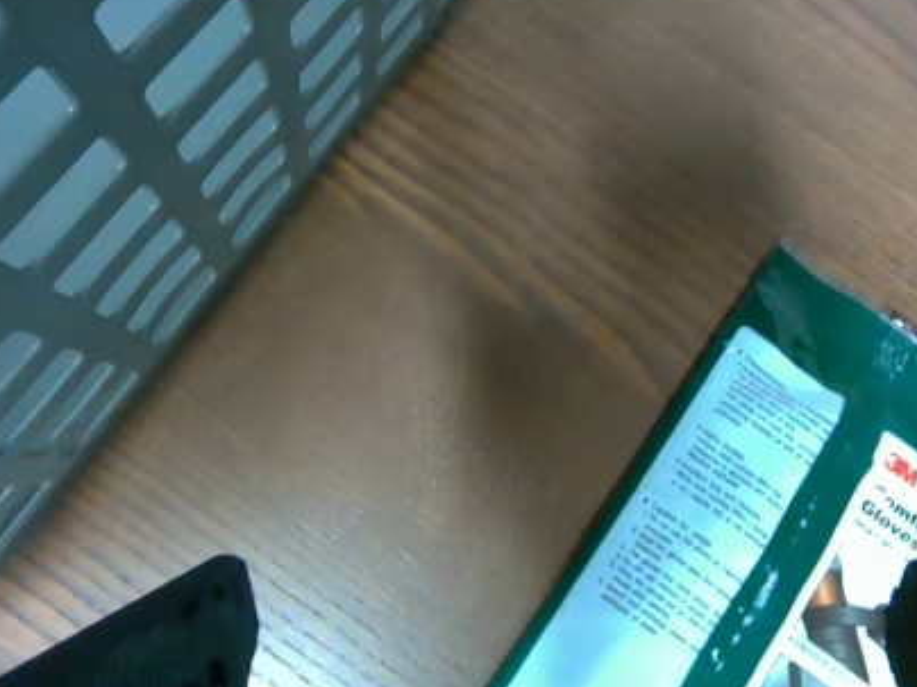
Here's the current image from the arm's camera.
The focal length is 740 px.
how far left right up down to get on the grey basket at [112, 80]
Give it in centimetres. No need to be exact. 7 left, then 6 up
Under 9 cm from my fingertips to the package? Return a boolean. false
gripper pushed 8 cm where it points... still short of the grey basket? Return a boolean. false
